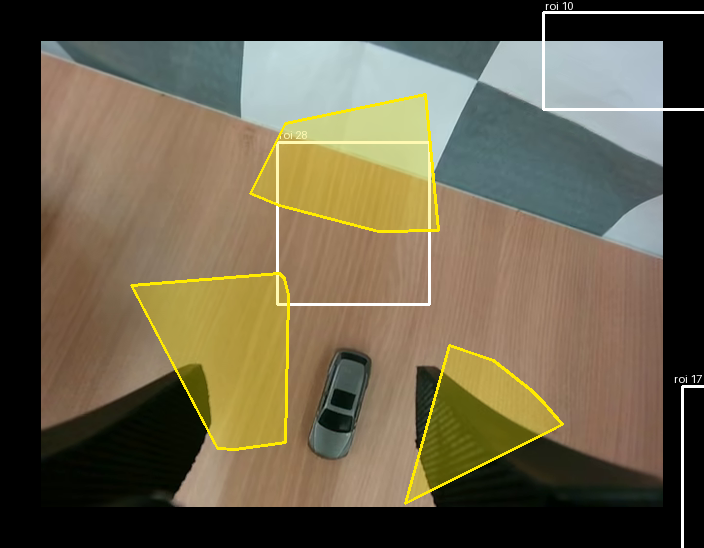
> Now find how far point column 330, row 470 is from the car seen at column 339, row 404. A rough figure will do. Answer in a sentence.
The estimated distance from point column 330, row 470 to the car seen at column 339, row 404 is 0.05 m.
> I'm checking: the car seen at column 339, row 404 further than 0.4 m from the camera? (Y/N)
N.
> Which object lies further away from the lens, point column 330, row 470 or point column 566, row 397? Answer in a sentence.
Of the pair point column 330, row 470 and point column 566, row 397, the one farther out is point column 566, row 397.
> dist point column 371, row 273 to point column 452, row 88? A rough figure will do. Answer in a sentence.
The straight-line distance between point column 371, row 273 and point column 452, row 88 is 0.14 m.
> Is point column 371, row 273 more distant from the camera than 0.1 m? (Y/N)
Y.
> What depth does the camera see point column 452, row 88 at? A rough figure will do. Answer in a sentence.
Point column 452, row 88 has a depth from the camera of 0.25 m.
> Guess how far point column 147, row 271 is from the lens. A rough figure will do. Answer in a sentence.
Point column 147, row 271 appears at a camera distance of 0.25 m.
